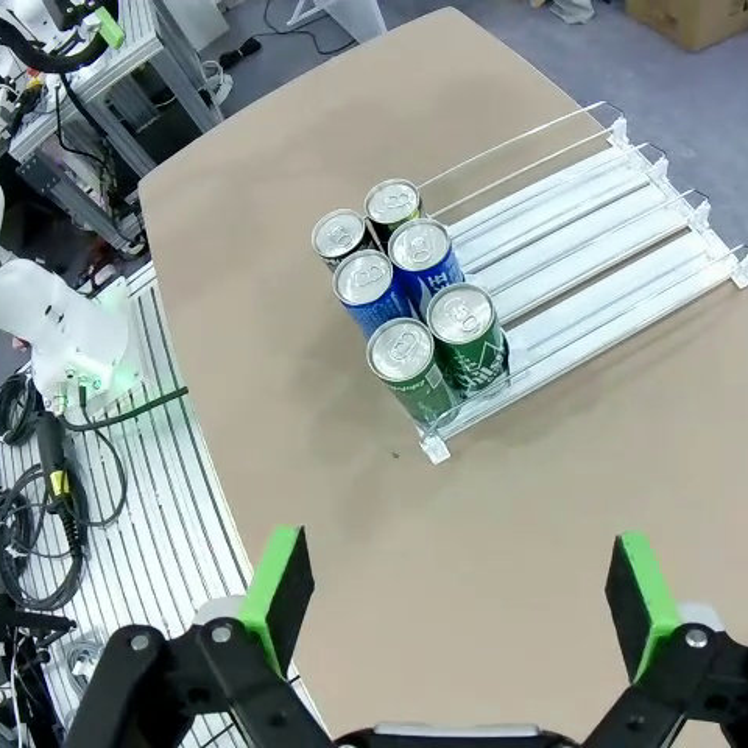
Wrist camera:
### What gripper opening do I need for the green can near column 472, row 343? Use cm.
5.0 centimetres

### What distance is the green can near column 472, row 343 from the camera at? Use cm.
41.3 centimetres

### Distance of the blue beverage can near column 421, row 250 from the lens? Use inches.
17.6 inches

